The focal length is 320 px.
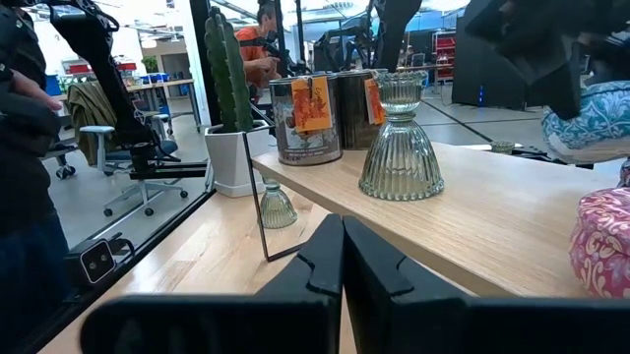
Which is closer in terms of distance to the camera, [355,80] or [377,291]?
[377,291]

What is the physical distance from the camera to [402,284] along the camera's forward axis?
0.204ft

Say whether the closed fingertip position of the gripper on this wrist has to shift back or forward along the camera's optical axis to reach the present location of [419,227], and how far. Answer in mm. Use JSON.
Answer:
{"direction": "forward", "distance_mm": 95}

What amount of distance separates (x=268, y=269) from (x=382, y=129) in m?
0.255

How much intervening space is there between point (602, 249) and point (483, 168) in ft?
0.611

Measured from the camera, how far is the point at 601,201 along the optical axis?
0.132 metres

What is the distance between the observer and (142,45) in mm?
4503

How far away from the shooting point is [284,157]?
1.137 feet

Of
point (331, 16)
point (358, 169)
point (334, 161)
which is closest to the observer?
point (358, 169)

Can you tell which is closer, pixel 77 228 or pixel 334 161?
pixel 334 161

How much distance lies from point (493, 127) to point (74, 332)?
14.557 feet

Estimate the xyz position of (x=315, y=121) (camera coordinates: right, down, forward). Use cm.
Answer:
(0.1, -5.6, 32.4)

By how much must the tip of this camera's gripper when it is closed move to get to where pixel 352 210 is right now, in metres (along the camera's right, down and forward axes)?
(0.018, 0.007, 0.127)

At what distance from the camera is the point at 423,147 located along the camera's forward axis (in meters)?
0.252

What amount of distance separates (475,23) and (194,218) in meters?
0.532

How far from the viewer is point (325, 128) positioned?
0.331 meters

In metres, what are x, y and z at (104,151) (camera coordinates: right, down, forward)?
(-1.353, -0.162, 2.047)

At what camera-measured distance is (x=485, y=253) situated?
17.1 cm

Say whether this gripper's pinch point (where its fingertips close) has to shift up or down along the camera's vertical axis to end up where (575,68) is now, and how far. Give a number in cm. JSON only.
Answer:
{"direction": "up", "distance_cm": 9.3}

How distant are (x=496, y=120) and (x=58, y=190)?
5.264m

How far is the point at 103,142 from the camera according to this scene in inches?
80.19

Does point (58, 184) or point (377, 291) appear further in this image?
point (58, 184)

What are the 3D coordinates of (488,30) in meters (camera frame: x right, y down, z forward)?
(0.138, -0.116, 0.252)

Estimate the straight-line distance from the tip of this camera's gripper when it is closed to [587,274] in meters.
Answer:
0.105

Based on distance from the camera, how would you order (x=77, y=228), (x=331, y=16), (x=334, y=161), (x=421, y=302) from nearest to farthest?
(x=421, y=302), (x=334, y=161), (x=77, y=228), (x=331, y=16)

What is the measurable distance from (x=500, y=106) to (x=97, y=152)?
508.6cm

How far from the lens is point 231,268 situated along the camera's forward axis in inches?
16.87
